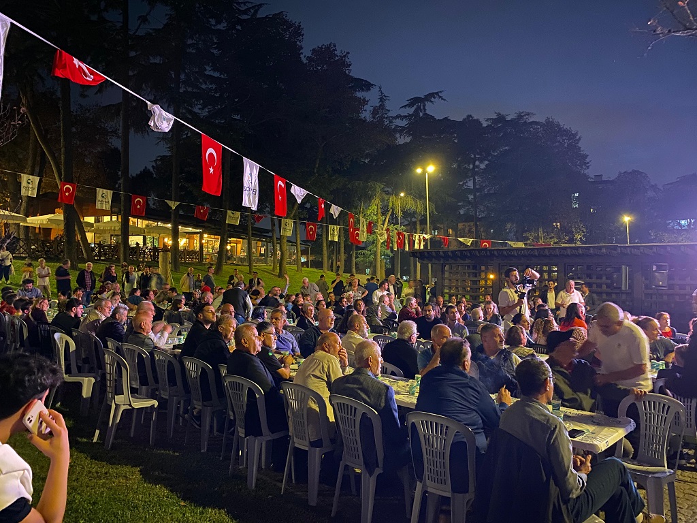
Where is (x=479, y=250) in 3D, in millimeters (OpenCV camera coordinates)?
(4682, -401, 19859)

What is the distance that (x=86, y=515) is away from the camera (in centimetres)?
412

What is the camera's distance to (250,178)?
11750 mm

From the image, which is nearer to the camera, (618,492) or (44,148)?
(618,492)

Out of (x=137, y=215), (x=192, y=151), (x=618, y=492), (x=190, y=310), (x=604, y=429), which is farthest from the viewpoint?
(x=192, y=151)

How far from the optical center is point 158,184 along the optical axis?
33031mm

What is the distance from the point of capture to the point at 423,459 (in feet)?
12.3

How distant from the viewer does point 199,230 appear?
1538 inches

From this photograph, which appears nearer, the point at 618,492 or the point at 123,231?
the point at 618,492

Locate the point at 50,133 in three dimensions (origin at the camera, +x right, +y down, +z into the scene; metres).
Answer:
(-16.51, -7.06, 30.73)

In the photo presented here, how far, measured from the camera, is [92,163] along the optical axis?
3400 centimetres

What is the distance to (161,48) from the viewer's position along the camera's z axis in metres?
24.9

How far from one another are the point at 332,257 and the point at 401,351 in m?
40.3

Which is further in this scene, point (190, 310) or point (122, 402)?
point (190, 310)

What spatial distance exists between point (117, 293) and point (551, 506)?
11318 millimetres

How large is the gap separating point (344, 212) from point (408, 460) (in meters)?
35.2

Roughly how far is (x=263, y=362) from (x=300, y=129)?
26229 mm

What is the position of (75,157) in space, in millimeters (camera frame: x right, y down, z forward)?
(-16325, -6216, 33281)

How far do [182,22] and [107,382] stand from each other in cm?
2417

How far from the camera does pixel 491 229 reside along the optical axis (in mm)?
42688

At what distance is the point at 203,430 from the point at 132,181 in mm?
39162

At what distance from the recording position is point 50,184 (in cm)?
3469

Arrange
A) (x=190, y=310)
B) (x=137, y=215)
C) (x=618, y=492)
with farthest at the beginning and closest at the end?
(x=137, y=215) → (x=190, y=310) → (x=618, y=492)
